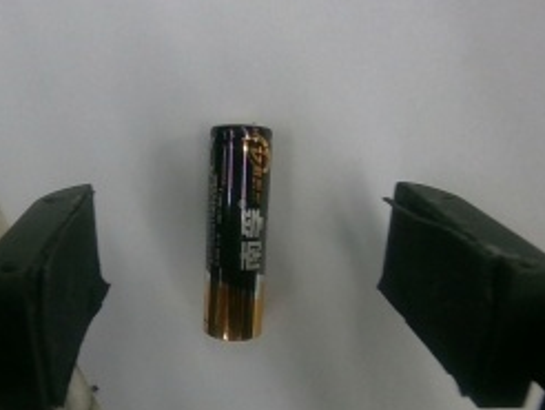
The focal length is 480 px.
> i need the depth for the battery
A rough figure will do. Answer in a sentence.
The camera is 11 cm from the battery.
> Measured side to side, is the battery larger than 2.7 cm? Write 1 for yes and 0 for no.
0
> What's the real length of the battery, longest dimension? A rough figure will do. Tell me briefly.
Somewhere around 5 cm.
